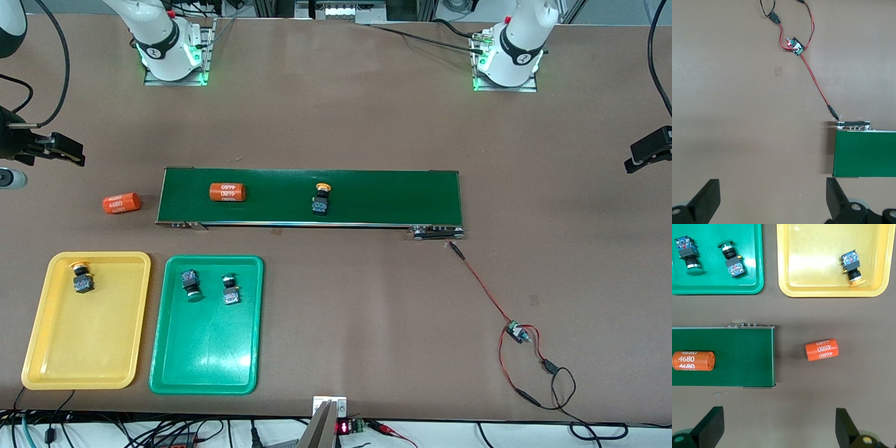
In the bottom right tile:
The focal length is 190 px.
Q: Does the green tray @ (709,289) lie on the left-hand or right-hand side of the gripper?
A: Compared with the jaws, the green tray @ (709,289) is off to the left.
Q: How far is the orange cylinder @ (692,360) from the end of the gripper fingers?
A: The orange cylinder @ (692,360) is located 35.6 cm from the end effector's fingertips.
Q: From the tips of the fingers, how far forward along the approach axis is the yellow tray @ (822,290)?
A: Moving straight along its axis, the tool tip reaches the level of the yellow tray @ (822,290) after 32.5 cm.
Q: Does the end effector have to travel left to line up with the yellow tray @ (822,290)? Answer yes or no.
A: no
Q: Quick one: in the hand's frame, is the green tray @ (709,289) up or down from the tool line, and how far?
A: Looking through the wrist camera, the vertical separation between the gripper's forward line and the green tray @ (709,289) is 15.6 cm up.
